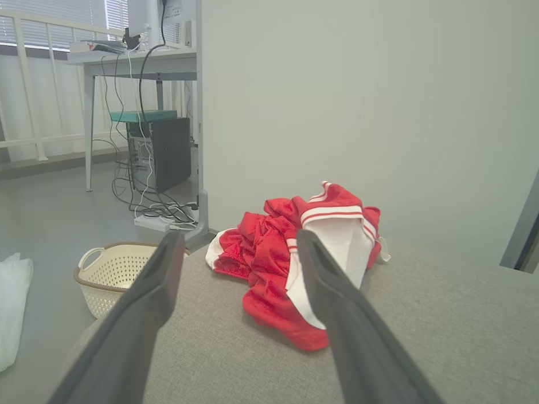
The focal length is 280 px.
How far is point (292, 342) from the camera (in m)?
0.27
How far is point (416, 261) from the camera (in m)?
0.41
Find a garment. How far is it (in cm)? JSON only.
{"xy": [261, 261], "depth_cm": 30.8}
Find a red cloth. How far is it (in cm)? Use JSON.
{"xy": [266, 304], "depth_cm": 27.9}
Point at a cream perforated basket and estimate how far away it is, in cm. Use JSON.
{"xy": [111, 273], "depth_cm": 84.4}
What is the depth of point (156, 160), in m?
1.52
